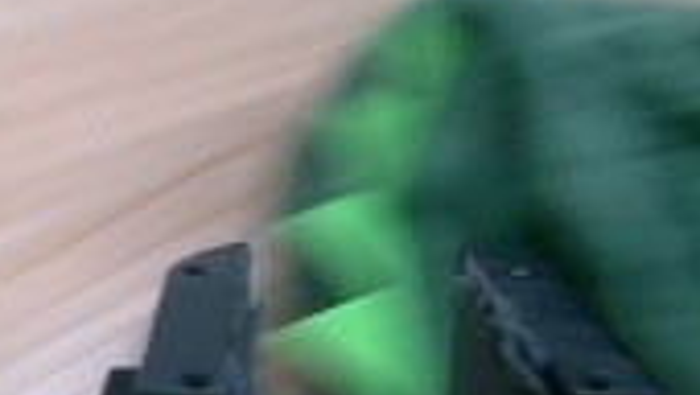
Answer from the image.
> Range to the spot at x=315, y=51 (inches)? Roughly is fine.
Looks like 12 inches.
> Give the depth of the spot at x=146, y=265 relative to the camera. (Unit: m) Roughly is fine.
About 0.20 meters.
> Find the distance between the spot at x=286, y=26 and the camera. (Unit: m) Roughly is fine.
Around 0.30 meters.
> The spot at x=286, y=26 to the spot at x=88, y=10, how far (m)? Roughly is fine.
approx 0.07 meters
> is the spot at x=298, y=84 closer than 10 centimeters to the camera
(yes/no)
no
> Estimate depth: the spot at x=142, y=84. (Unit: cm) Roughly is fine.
Its depth is about 25 centimeters.
